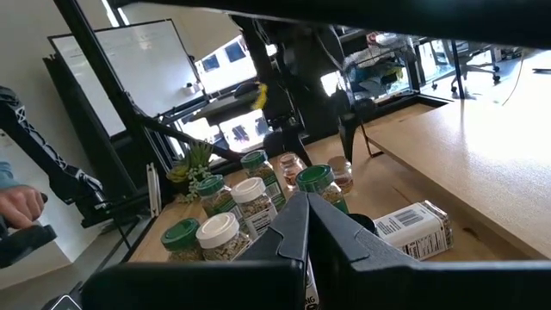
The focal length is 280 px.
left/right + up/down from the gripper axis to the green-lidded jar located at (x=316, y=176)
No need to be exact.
Right: 31 mm and down: 77 mm

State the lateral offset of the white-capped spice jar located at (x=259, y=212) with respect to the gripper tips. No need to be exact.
Left: 36 mm

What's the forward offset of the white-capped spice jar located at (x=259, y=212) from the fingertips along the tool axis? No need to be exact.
210 mm

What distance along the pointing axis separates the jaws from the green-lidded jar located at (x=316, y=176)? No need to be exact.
187 mm

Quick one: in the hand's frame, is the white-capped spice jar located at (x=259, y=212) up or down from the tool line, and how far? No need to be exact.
Down: 138 mm

